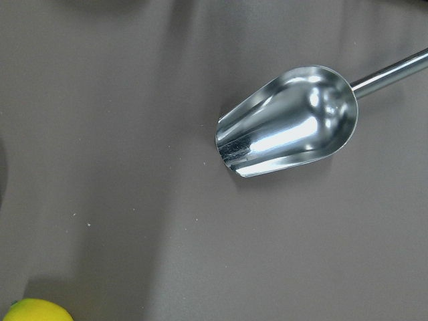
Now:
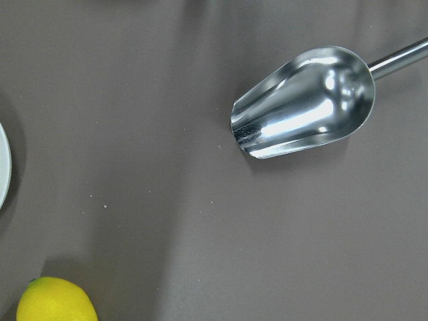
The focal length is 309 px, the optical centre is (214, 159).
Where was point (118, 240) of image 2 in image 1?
[102, 259]
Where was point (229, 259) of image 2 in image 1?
[214, 276]
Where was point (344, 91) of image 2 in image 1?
[327, 109]
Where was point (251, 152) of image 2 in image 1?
[236, 170]
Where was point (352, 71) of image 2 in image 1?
[335, 89]
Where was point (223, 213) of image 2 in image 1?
[209, 230]
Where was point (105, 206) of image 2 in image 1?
[89, 224]
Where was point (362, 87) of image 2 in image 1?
[345, 106]
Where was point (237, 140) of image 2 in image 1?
[222, 157]
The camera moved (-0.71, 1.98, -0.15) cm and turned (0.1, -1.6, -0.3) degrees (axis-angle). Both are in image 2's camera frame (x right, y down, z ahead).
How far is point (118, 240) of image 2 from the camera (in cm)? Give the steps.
Same point in image 1: (102, 259)
Lens distortion: small
Corrected for the turn = (102, 259) rotated by (-0.1, 1.6, 0.3) degrees = (111, 258)
Disparity in y = 258 - 240 = 18 px
Pixels from centre = 258 - 159 = 99 px
Depth = (focal length * move down - pixels from centre * move ahead) / disparity = (309 * 1.98 - 99 * (-0.15)) / 18 = (611.82 - (-14.85)) / 18 = 626.67 / 18 = 34.8 cm
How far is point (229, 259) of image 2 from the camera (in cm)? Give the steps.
Same point in image 1: (214, 276)
Lens distortion: small
Corrected for the turn = (214, 276) rotated by (-0.1, 1.6, 0.3) degrees = (222, 277)
Disparity in y = 277 - 259 = 18 px
Pixels from centre = 277 - 159 = 118 px
Depth = (focal length * move down - pixels from centre * move ahead) / disparity = (309 * 1.98 - 118 * (-0.15)) / 18 = (611.82 - (-17.7)) / 18 = 629.52 / 18 = 35.0 cm
